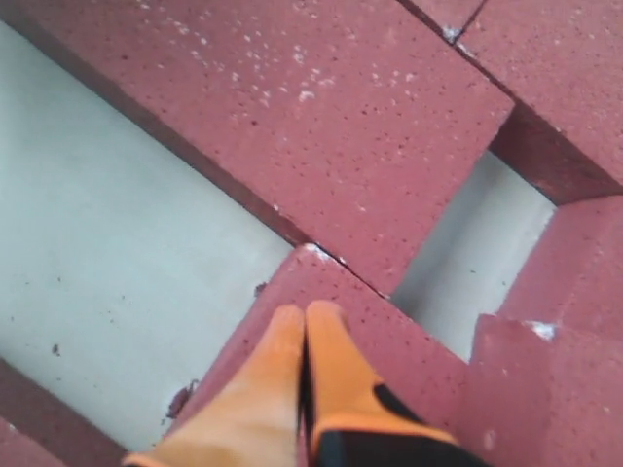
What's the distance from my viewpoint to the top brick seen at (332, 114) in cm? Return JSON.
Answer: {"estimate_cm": 21.6}
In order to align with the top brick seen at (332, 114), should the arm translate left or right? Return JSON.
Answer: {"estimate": "right"}
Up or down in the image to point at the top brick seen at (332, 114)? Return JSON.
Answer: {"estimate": "up"}
